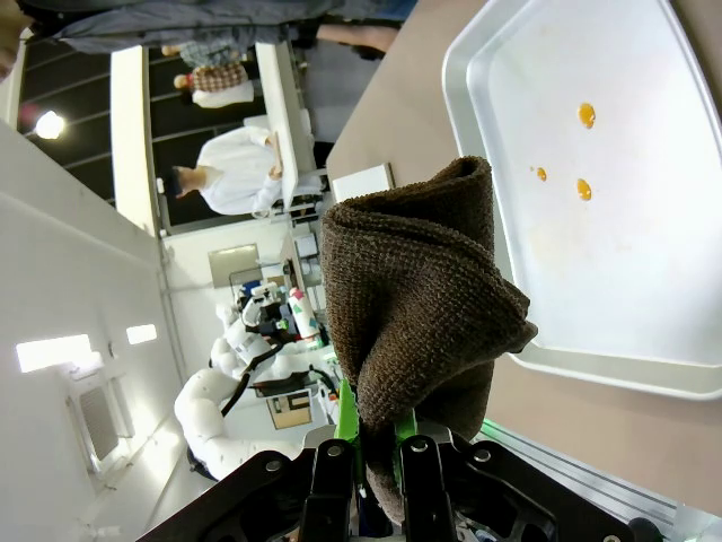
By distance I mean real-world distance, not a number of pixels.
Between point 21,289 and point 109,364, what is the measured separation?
131.5 cm

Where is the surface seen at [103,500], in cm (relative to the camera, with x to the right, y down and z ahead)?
(-172.1, 148.2, 207.2)

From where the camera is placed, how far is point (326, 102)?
3673 millimetres

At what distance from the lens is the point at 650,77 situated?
0.687 feet

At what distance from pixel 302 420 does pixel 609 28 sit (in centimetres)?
333.9

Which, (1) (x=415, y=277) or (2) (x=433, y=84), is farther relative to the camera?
(2) (x=433, y=84)

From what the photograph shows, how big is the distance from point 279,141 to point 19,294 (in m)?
1.817

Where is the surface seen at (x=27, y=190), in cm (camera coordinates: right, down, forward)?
(-226.9, -60.0, 209.3)

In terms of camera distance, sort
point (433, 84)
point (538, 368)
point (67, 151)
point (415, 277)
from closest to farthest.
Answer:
point (415, 277) < point (538, 368) < point (433, 84) < point (67, 151)

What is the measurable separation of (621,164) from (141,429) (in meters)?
4.018

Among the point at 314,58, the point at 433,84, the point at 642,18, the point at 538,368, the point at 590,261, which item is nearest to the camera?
the point at 642,18

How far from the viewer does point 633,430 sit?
0.957 feet

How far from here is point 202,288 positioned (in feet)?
19.183

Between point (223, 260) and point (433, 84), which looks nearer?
point (433, 84)

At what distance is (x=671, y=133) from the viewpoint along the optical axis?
0.683 ft

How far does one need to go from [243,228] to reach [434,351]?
20.352ft

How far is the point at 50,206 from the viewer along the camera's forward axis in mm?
2441

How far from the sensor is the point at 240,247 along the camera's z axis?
6.004 metres

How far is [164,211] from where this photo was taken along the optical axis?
568.2 centimetres

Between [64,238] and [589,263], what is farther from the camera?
[64,238]

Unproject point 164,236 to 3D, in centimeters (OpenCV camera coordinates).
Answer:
(-293.6, -62.5, 564.5)

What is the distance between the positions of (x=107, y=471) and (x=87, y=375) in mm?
730

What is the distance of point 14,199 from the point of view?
1.908 m
